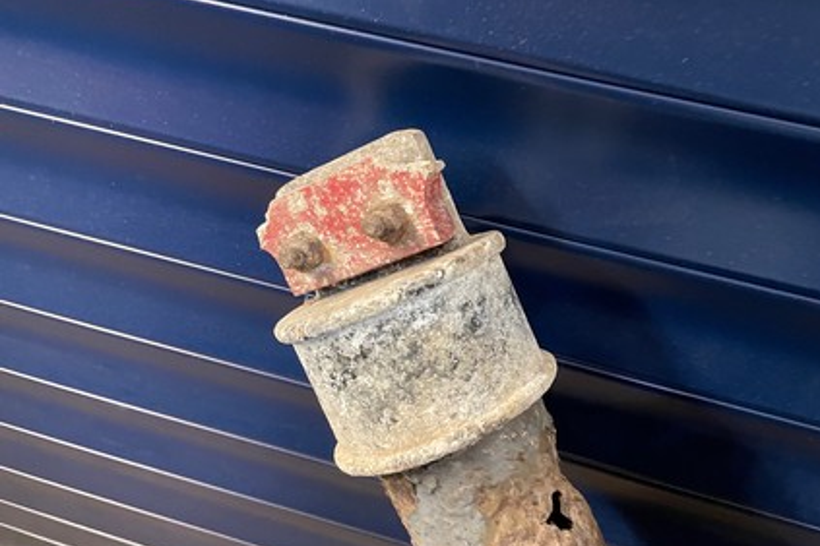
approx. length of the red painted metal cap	7.2 centimeters
